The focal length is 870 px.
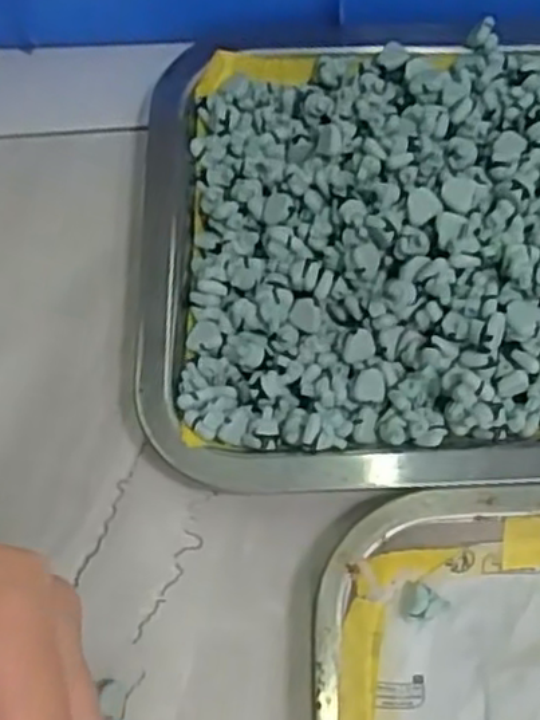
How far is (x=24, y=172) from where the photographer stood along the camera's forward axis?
383 millimetres

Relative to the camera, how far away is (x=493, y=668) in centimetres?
26.4

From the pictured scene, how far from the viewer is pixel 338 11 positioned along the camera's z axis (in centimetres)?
37.7

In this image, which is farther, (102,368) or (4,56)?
(4,56)

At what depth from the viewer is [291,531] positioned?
0.295 meters

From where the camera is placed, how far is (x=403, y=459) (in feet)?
0.942

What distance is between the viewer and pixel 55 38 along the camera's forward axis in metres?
0.394

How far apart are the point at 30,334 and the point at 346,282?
12.0cm

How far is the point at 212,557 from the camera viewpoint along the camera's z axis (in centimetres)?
29.6

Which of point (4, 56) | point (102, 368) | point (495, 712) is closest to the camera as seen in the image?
point (495, 712)

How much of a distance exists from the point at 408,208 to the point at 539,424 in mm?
87

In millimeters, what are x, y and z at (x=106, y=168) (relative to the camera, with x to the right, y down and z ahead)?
(-64, -75, 381)

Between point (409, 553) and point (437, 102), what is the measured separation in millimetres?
174

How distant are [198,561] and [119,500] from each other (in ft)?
0.117

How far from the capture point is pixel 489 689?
0.857 feet

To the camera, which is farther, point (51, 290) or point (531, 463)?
point (51, 290)

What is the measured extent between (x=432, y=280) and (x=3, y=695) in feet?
0.607

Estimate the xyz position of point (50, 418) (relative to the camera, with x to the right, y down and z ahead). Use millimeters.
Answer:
(-78, 22, 327)

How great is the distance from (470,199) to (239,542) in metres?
0.142

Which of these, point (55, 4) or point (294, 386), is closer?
point (294, 386)

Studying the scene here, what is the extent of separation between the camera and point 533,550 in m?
0.277

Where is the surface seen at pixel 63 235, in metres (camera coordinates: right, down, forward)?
(-0.078, -0.046, 0.364)

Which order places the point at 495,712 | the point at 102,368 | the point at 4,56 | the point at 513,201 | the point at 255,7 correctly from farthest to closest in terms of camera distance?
the point at 4,56 → the point at 255,7 → the point at 102,368 → the point at 513,201 → the point at 495,712
